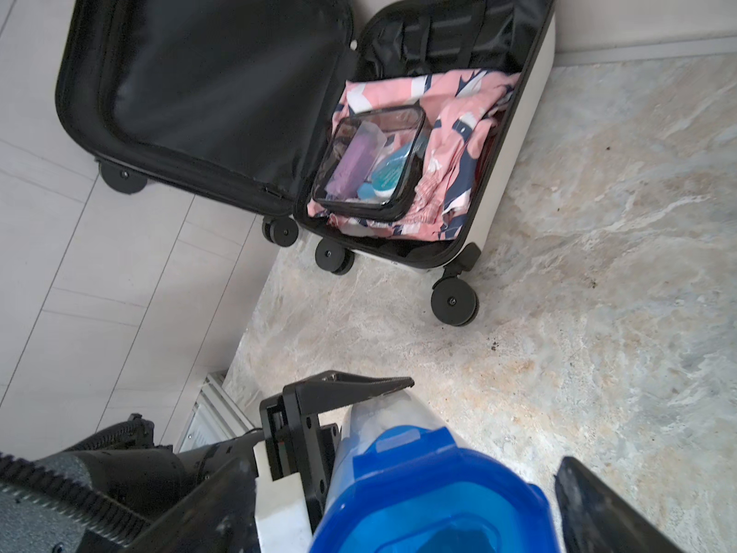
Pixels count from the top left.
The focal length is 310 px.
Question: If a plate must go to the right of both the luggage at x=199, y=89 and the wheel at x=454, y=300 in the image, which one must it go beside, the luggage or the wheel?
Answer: the wheel

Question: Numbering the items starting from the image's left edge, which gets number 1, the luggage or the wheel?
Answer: the luggage

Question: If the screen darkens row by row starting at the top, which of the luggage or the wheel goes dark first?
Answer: the luggage

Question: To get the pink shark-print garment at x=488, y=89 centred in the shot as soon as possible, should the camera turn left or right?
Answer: right

